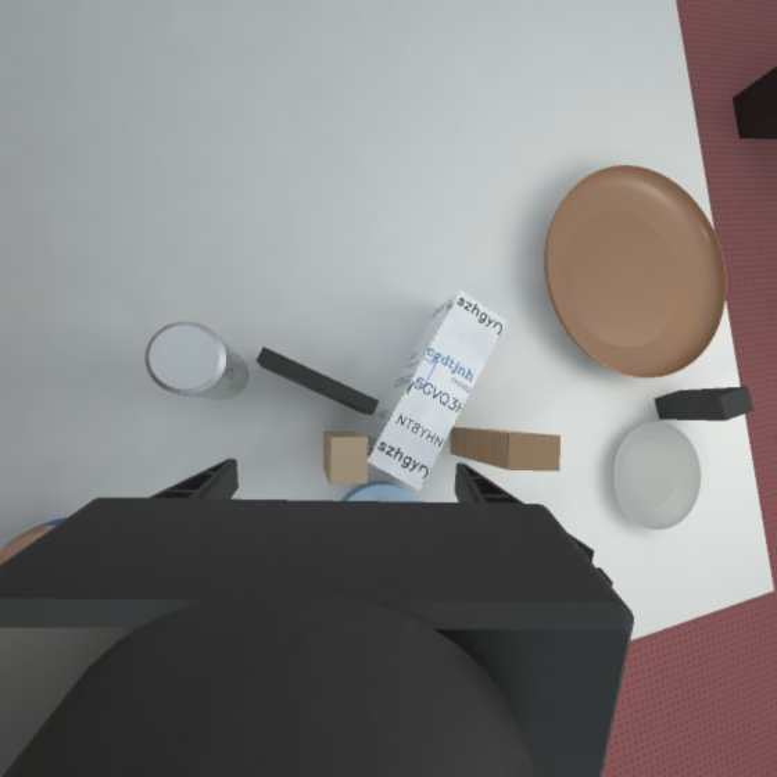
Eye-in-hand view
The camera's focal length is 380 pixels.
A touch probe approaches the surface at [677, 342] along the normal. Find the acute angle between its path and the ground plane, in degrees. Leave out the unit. 68
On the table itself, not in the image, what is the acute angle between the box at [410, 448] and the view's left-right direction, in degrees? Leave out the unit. 60
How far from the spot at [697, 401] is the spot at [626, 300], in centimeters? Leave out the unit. 15.4
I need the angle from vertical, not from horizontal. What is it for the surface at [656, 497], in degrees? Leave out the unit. 89
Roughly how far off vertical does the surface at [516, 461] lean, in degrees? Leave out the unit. 90
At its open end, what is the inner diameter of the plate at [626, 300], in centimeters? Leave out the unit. 27.5
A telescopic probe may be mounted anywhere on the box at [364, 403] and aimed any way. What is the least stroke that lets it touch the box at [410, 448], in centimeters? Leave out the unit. 1.4
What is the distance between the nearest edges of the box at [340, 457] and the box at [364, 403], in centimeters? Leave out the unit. 2.2
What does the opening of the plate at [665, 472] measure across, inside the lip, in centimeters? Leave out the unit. 13.6
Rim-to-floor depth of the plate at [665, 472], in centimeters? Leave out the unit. 1.3
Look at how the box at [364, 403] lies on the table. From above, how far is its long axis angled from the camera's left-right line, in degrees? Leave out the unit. 24
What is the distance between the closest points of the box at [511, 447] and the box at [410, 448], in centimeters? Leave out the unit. 2.2
